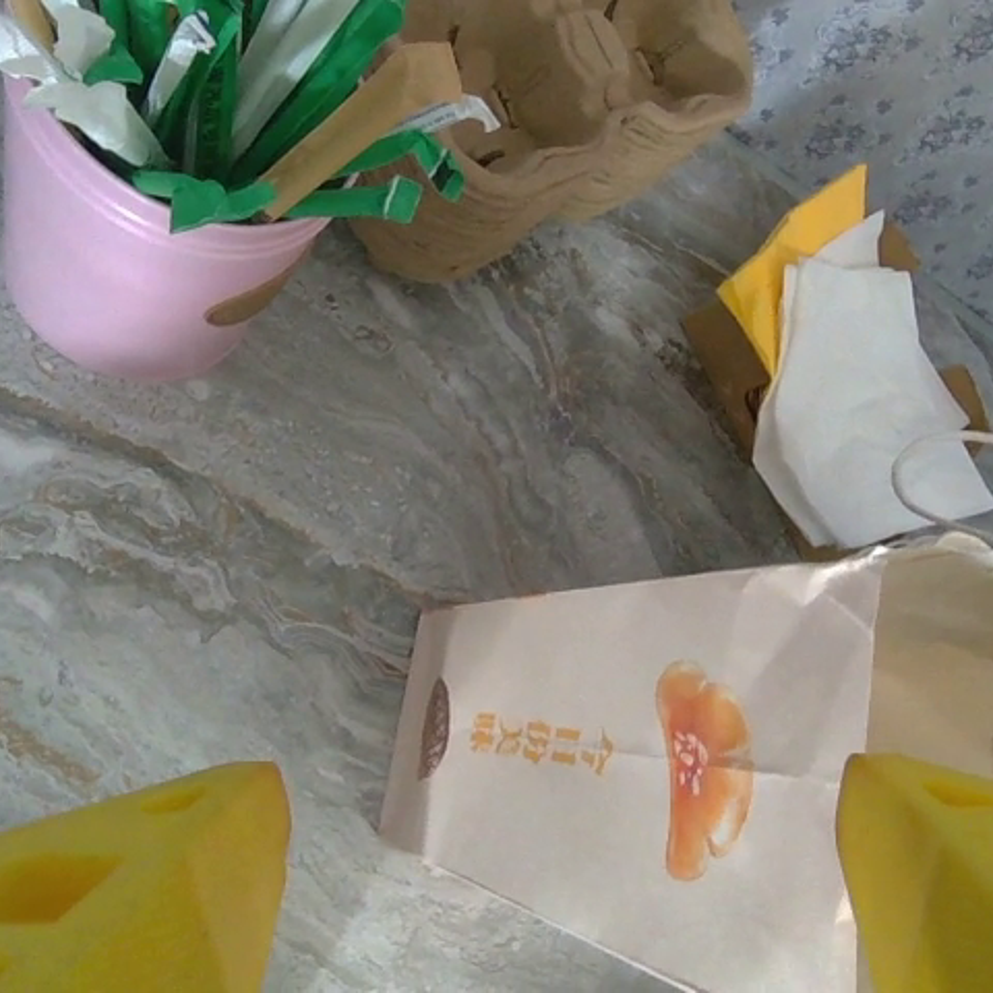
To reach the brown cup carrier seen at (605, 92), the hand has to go right.
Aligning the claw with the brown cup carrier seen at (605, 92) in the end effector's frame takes 2 cm right and 8 cm up.
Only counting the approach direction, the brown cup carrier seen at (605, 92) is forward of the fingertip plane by 35 cm.
